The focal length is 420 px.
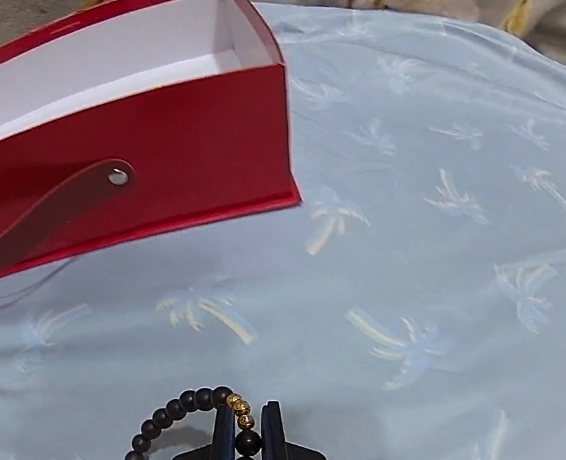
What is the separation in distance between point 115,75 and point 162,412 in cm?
37.5

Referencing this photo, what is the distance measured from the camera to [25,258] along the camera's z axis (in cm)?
23.6

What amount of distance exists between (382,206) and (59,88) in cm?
35.4

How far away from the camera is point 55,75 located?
37.7 cm

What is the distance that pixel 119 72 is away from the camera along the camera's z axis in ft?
1.310

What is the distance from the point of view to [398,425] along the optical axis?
0.152 metres

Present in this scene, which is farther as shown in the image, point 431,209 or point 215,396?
point 431,209

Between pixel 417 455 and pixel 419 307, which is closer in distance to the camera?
pixel 417 455

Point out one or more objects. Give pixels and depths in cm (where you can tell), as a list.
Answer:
- blue palm-print sheet (482, 301): 19.8 cm
- red box (86, 152): 19.9 cm
- black bead bracelet (173, 413)

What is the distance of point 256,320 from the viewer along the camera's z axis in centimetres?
19.7

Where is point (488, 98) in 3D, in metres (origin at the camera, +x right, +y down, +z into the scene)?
(0.199, -0.136, 0.362)

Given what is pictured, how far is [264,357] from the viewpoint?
0.181m

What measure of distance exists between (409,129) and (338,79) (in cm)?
9.1

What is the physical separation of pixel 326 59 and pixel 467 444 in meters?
0.356

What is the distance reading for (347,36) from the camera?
40.5 cm

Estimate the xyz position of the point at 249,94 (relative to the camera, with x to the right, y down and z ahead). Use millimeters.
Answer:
(-15, -68, 200)

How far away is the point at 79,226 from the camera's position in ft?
0.757

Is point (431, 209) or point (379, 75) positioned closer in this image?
point (431, 209)
